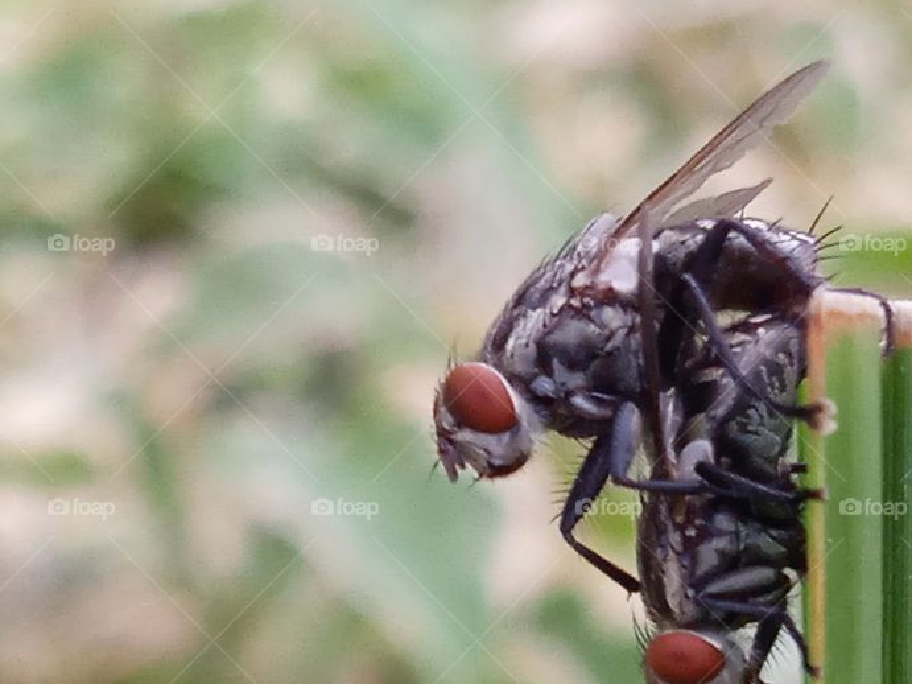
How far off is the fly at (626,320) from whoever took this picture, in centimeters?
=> 5.1
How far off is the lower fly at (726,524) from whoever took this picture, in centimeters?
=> 4.4
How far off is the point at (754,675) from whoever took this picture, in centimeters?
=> 4.4
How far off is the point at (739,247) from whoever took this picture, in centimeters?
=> 4.9
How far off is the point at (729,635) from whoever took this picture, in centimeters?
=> 4.4
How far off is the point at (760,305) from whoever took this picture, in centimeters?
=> 4.9
